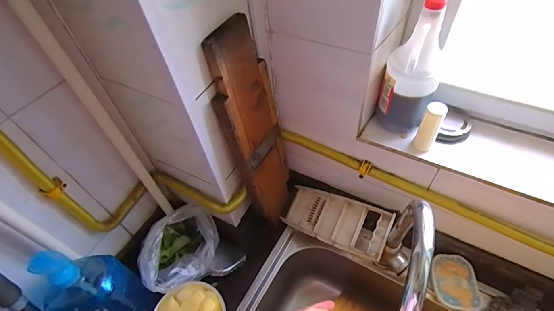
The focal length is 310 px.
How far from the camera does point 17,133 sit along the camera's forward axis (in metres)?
0.430

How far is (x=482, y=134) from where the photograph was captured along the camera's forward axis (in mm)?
553

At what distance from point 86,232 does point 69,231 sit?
0.031m

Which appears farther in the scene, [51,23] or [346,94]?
[346,94]

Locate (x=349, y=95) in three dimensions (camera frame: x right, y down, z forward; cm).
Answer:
(14.6, -12.2, 62.8)

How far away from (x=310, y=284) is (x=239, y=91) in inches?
20.98

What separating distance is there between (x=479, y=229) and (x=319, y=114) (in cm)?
39.7

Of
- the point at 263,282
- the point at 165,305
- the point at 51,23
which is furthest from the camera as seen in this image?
the point at 263,282

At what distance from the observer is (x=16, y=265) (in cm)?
47.8

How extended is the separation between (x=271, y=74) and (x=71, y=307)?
0.494 m

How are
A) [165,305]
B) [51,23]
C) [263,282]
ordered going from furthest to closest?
1. [263,282]
2. [165,305]
3. [51,23]

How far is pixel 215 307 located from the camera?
57.5 cm

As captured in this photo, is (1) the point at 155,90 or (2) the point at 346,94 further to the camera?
(2) the point at 346,94

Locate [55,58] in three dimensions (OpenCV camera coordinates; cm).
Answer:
(-29.5, -12.9, 41.3)

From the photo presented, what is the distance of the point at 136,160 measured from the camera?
0.611 metres

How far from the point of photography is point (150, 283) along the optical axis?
550mm

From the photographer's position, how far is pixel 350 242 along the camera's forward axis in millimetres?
613

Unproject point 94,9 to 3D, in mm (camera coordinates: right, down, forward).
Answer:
(-212, -170, 361)

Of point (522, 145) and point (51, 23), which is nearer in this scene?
point (51, 23)

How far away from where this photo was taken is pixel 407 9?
0.483 metres

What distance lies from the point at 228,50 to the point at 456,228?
1.884ft

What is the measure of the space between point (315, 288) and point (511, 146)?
521mm

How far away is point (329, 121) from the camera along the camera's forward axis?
65.7cm
